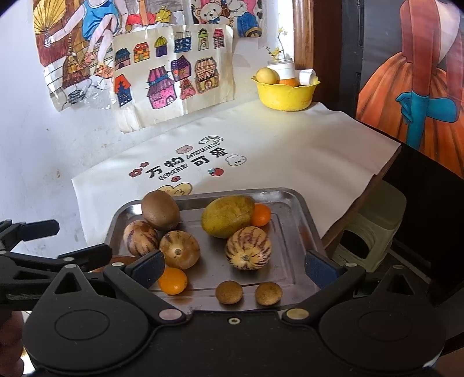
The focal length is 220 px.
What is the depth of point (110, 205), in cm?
37.1
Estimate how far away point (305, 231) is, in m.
0.283
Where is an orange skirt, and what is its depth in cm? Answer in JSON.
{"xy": [387, 88], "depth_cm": 58.2}
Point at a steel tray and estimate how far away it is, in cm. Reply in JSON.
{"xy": [292, 232], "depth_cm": 29.4}
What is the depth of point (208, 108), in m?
0.617
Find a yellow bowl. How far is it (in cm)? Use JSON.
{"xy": [277, 96], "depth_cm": 56.4}
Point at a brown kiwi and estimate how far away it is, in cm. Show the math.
Position in the image: (160, 210)
Opposite edges: (148, 222), (173, 198)
Apparent size = √((173 - 148)² + (222 - 198)²) = 35 px
Actual size ≈ 4.8 cm
Depth = focal length × actual size / apparent size = 220 × 4.8 / 35 = 30.2 cm
